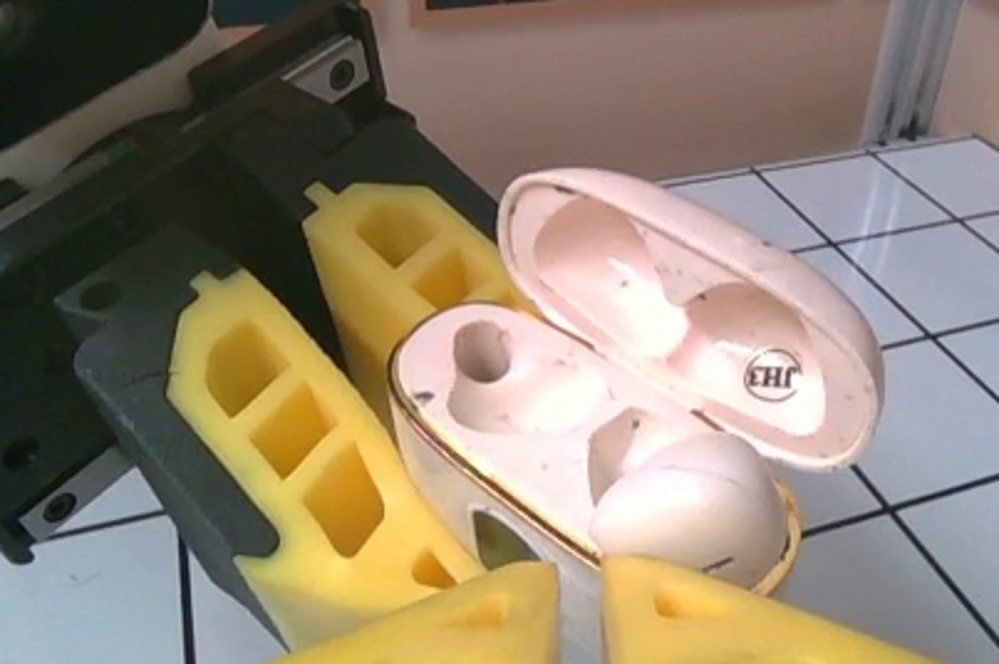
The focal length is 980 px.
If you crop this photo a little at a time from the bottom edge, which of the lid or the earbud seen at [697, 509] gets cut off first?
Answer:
the earbud
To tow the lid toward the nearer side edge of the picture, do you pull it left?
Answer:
no
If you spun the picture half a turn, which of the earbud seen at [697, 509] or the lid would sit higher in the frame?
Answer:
the earbud
